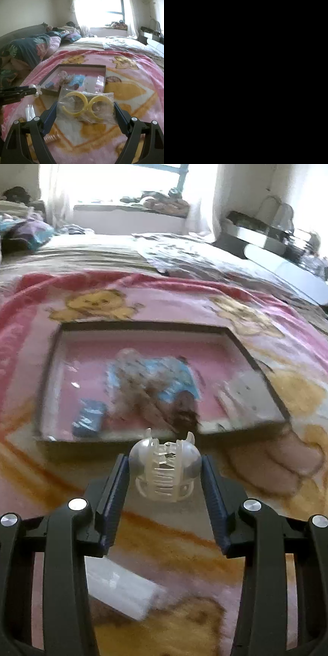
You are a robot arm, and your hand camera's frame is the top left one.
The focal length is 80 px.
How far does the camera sit from the tray at [82, 65], in centimeters? Roughly is fine. Don't use digits.
forty-six centimetres

How far does the camera sit from the spot at pixel [151, 101], in centimeters? Roughly is fine. Don't use digits.
twenty-three centimetres

How far does the camera sit from the spot at pixel [76, 20], in centimeters? Roughly is fine. Don't use digits.
two hundred twelve centimetres

How far does the camera sit from the spot at pixel [126, 117], in centimeters? Roughly is fine. Don't use digits.
seven centimetres

